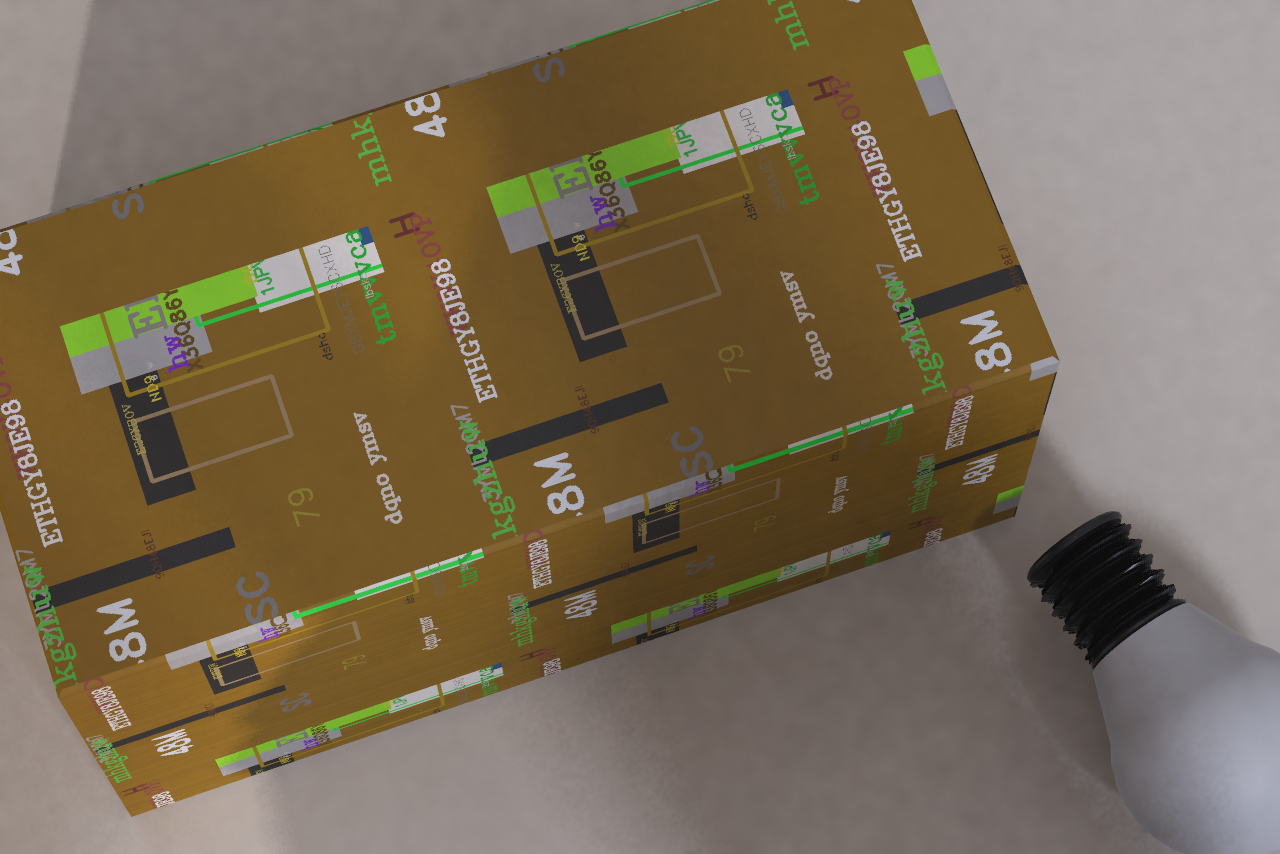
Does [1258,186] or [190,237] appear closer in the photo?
[190,237]

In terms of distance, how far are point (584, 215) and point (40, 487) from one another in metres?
0.080

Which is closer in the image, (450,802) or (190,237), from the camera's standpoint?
(190,237)

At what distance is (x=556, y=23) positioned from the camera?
22.94 inches

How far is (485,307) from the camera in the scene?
0.493 metres

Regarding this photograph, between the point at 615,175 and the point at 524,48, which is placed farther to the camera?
the point at 524,48

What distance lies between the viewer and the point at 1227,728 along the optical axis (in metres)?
0.514

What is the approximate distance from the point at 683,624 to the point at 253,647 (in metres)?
0.084

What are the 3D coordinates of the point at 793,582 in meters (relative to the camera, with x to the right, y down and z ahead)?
(0.022, 0.023, 0.547)

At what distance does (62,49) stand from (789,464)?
155mm

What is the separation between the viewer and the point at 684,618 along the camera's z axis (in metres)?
0.545

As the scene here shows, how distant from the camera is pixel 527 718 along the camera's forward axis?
0.547 metres

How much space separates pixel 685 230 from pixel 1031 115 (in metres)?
0.099

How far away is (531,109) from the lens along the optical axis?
0.502 m

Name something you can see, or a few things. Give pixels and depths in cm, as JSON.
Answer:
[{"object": "box", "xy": [505, 382], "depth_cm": 49.0}]

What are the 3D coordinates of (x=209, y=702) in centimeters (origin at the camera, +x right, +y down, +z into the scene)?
(-5.8, 3.7, 50.2)

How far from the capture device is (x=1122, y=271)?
1.866ft

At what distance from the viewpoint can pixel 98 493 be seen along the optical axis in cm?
48.6
